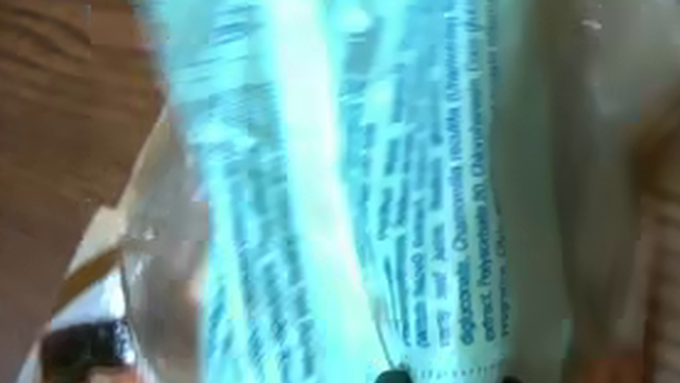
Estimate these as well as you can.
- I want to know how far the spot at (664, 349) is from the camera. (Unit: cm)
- 14.3 cm or so.
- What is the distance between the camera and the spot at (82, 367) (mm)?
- About 201 mm from the camera.
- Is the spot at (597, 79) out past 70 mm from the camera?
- yes
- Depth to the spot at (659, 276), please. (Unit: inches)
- Around 5.6 in.
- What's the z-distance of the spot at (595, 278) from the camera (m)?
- Estimated at 0.144 m.
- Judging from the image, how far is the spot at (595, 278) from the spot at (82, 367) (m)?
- 0.123 m
